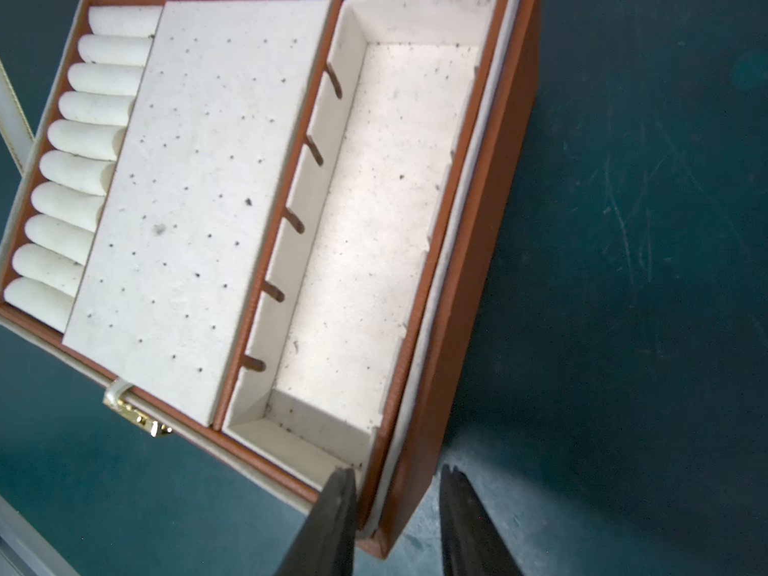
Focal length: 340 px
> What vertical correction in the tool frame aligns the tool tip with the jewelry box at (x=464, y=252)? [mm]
up: 55
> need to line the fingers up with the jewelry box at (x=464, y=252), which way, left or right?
right
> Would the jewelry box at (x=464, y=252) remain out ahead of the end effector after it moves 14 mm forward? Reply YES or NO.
YES.
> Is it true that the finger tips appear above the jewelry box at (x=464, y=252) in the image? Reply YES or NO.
NO.
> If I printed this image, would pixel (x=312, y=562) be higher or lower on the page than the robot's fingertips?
Lower.
